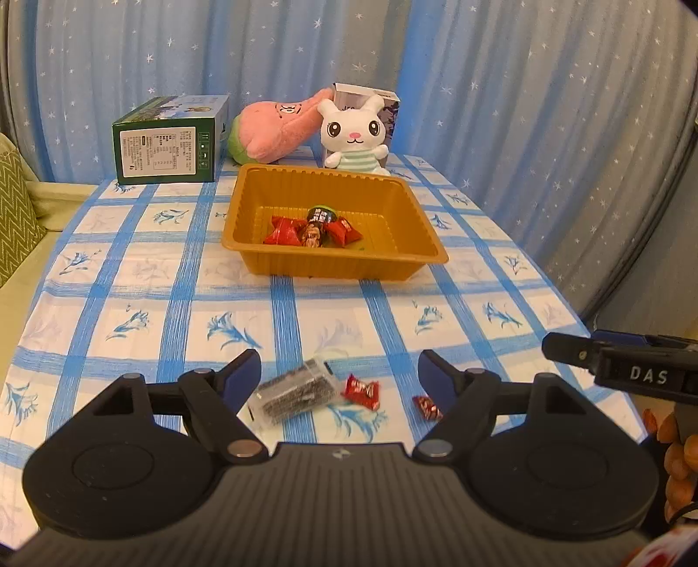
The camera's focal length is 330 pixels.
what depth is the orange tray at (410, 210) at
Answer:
48.3 cm
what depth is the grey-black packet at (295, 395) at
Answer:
26.7 cm
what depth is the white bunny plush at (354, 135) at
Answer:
55.9 cm
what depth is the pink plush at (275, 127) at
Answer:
58.9 cm
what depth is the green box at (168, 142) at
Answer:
49.2 cm
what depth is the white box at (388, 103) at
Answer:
59.0 cm
